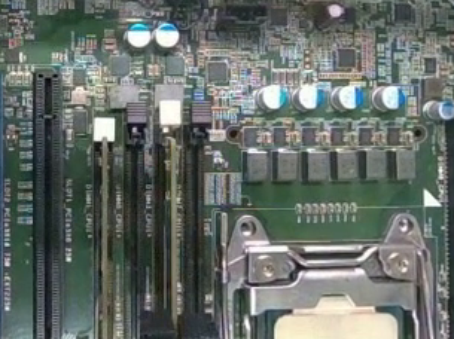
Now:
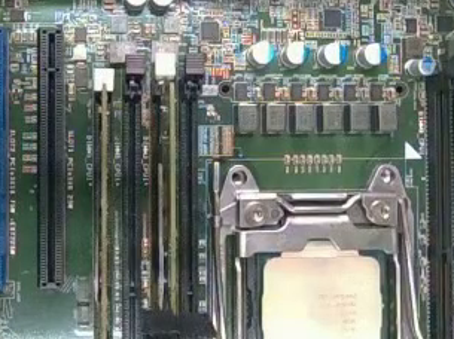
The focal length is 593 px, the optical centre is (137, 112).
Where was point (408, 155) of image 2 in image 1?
[427, 203]
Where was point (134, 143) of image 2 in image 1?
[137, 193]
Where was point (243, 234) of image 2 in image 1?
[252, 290]
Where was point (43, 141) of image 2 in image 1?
[40, 191]
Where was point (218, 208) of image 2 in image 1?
[225, 262]
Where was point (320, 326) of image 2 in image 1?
out of view
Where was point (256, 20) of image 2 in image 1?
[266, 60]
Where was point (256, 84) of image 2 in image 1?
[266, 128]
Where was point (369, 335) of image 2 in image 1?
out of view
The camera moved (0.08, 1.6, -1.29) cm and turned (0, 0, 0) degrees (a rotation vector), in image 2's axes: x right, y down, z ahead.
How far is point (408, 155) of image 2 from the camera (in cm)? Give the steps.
Same point in image 1: (427, 203)
Lens distortion: small
With the camera's turn undone = (427, 203) rotated by (0, 0, 0) degrees = (427, 203)
Parallax in y = 203 − 155 = 48 px
Pixels from centre = 203 − 112 = 91 px
Depth = (focal length × move down − pixels from centre × move ahead) / parallax = (593 × 1.6 − 91 × (-1.29)) / 48 = (948.8 − (-117.39)) / 48 = 1066.19 / 48 = 22.2 cm
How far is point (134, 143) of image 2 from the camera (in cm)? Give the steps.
Same point in image 1: (137, 193)
Lens distortion: small
With the camera's turn undone = (137, 193) rotated by (0, 0, 0) degrees = (137, 193)
Parallax in y = 193 − 143 = 50 px
Pixels from centre = 193 − 112 = 81 px
Depth = (focal length × move down − pixels from centre × move ahead) / parallax = (593 × 1.6 − 81 × (-1.29)) / 50 = (948.8 − (-104.49)) / 50 = 1053.29 / 50 = 21.1 cm
